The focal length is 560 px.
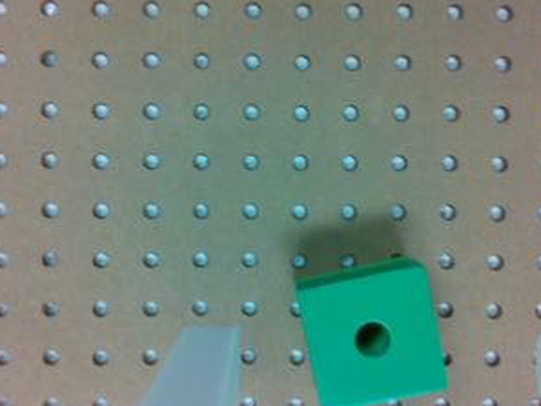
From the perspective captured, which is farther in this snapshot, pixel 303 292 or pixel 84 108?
pixel 84 108

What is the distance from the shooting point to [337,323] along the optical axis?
10.19 inches

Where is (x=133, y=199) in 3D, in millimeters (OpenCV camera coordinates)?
(-69, -2, 284)

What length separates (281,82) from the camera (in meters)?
0.28

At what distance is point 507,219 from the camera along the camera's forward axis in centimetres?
28.9

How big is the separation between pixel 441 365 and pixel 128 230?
0.17 meters

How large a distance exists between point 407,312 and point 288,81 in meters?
0.13

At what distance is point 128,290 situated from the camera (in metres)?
0.29

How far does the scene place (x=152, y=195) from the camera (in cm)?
28.4

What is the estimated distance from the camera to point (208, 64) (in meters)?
0.28

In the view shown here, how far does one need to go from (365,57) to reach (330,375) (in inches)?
6.15

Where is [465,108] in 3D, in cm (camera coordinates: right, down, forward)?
(9.9, -4.8, 28.5)

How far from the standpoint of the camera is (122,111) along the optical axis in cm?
28.1

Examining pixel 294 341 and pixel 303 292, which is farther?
pixel 294 341

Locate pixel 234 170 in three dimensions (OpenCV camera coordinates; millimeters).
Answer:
(-19, -17, 284)

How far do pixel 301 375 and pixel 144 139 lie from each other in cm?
14.6

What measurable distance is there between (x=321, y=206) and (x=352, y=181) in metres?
0.02

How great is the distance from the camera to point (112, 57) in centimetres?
28.0

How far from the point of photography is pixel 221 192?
0.28 meters

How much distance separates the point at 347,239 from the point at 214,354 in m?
0.17
